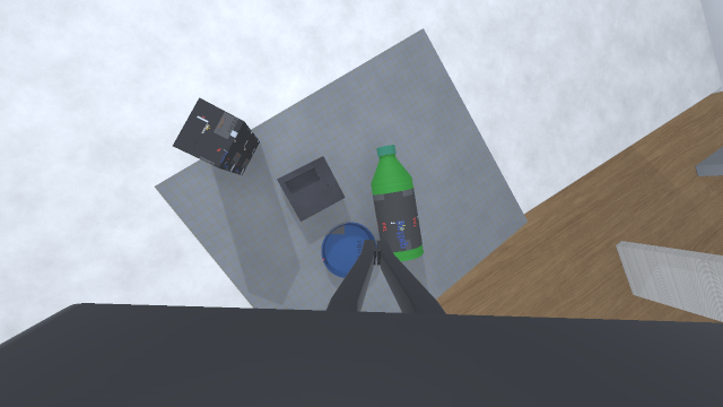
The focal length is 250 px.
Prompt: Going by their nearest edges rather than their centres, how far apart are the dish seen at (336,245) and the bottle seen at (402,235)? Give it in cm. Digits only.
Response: 0.7

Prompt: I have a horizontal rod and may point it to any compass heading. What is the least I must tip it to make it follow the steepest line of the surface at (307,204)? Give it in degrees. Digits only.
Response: 0

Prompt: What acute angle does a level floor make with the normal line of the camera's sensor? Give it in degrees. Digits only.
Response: 76

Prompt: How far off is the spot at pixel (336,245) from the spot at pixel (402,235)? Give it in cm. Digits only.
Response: 11.1

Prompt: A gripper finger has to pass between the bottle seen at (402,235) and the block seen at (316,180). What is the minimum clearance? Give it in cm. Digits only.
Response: 4.3

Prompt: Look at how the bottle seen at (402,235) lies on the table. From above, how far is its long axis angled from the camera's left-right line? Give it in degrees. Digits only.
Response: 80

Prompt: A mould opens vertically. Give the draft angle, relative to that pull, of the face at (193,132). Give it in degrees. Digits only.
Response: 90

